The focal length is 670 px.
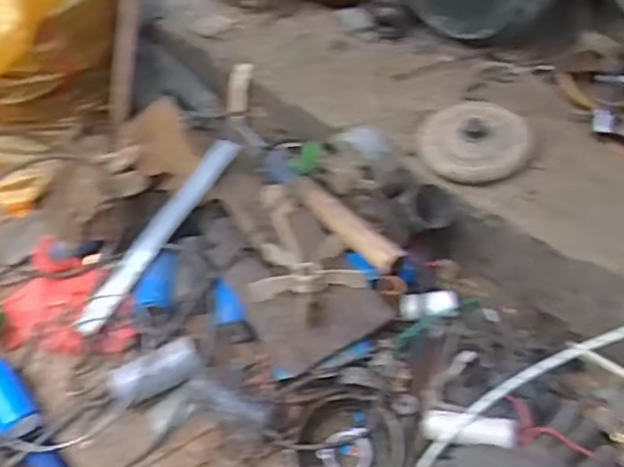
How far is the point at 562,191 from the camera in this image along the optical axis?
80.5 centimetres

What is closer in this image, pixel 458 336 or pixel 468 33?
pixel 458 336

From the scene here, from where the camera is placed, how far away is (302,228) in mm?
950

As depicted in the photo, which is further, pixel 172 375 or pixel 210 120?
pixel 210 120

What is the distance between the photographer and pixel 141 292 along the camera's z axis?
94.7 cm

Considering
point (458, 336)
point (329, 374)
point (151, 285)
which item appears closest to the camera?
point (329, 374)

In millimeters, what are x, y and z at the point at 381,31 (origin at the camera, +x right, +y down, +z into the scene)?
(114, -329, 1086)

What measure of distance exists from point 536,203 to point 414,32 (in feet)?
1.341

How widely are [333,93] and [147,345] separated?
462mm

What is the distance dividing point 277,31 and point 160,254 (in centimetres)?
45.7

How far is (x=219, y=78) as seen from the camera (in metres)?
1.153

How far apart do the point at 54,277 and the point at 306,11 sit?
2.074ft

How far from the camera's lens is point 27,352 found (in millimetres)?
963

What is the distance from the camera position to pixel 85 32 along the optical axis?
1012mm

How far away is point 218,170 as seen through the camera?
39.36 inches

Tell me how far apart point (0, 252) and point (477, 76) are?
2.564 ft

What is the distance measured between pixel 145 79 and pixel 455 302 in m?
0.711

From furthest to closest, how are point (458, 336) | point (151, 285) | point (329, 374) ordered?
point (151, 285) > point (458, 336) > point (329, 374)

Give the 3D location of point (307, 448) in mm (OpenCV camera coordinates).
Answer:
(-5, 238, 746)

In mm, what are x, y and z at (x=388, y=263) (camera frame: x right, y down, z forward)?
(98, 38, 851)

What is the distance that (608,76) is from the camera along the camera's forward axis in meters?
0.898

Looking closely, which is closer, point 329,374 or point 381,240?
point 329,374

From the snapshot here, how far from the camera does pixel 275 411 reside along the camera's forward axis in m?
0.792
